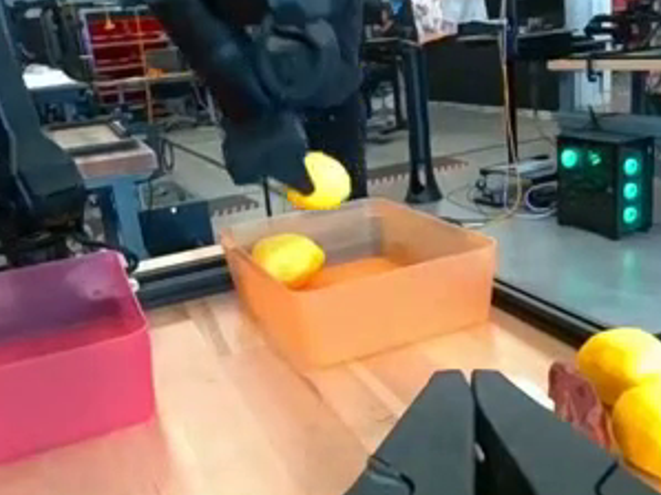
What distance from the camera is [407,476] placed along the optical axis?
71mm

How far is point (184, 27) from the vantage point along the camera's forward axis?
545mm

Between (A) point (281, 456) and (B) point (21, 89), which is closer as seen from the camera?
(A) point (281, 456)

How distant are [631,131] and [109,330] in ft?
10.526

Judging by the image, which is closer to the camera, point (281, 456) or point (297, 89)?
point (281, 456)

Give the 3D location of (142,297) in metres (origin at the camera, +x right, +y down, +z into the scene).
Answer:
(-0.188, 0.051, 0.747)

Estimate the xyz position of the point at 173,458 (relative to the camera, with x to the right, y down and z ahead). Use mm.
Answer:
(-98, 133, 456)

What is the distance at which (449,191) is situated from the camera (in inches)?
173.89

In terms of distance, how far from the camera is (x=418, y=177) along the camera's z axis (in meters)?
4.317

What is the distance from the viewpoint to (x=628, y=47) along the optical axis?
3.441 meters

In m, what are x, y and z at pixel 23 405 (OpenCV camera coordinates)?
(-0.195, 0.102, 0.472)

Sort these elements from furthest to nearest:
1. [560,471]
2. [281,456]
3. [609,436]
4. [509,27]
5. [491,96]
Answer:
[491,96]
[509,27]
[281,456]
[609,436]
[560,471]

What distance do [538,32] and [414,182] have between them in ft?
3.570

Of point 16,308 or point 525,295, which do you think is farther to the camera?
point 16,308

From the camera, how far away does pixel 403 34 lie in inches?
153.20

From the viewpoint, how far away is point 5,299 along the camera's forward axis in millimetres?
684

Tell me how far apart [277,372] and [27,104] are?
34.6cm

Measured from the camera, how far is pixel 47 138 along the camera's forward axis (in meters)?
0.694

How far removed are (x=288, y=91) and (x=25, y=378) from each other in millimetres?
276

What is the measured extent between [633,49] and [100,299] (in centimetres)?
326.1

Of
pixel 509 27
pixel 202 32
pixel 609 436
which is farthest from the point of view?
pixel 509 27

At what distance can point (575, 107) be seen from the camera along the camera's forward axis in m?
3.760

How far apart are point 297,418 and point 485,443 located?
0.414m
